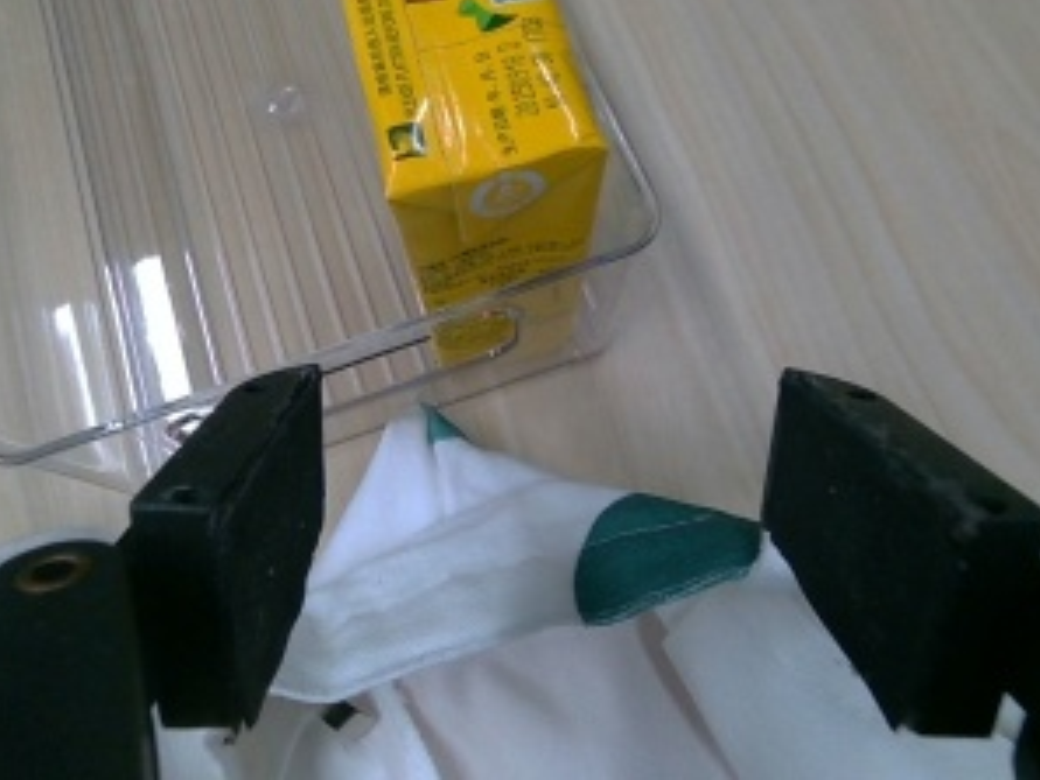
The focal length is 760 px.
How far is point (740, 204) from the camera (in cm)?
25.6
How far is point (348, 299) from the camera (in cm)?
25.0
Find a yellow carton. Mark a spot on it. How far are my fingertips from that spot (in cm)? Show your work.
Where the fingertips would meet: pixel (531, 404), depth ≈ 11.2 cm
Yellow carton: pixel (491, 141), depth ≈ 13.2 cm
Forward = object depth - fingertip depth = 13.2 - 11.2 = 2.0 cm
Right of the fingertips ≈ -0.5 cm
Down from the fingertips ≈ -4.4 cm
Distance = √(forward² + right² + down²) = √(2.0² + (-0.5)² + (-4.4)²) = 4.9 cm
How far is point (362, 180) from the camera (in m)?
0.263
